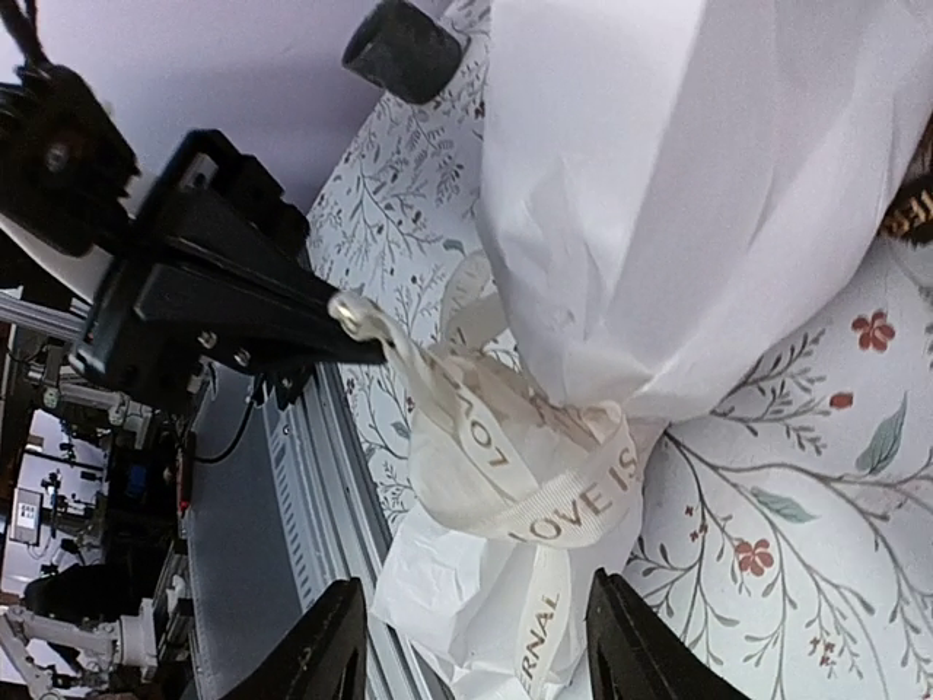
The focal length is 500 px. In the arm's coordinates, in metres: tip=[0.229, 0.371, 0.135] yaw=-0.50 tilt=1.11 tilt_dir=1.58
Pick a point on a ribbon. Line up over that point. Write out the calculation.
Ribbon: pixel (566, 514)
Going straight down, the gripper lands at: (693, 570)
Offset right in the picture ≈ -0.011 m
Offset up in the picture ≈ 0.024 m
Picture right, in the arm's axes = (cos(yaw), sin(yaw)) = (cos(-0.50), sin(-0.50)) = (0.878, -0.479)
Picture up, in the arm's axes = (-sin(yaw), cos(yaw)) = (0.479, 0.878)
Move = offset right × picture right + offset up × picture up = -0.011 × (0.878, -0.479) + 0.024 × (0.479, 0.878) = (0.002, 0.026) m
Target = tip + move = (0.229, 0.371) + (0.002, 0.026) = (0.231, 0.397) m
Distance to move = √(0.002² + 0.026²) = 0.026 m
Lined up before the move (within 0.02 m)? 0.026 ≥ 0.02, so no
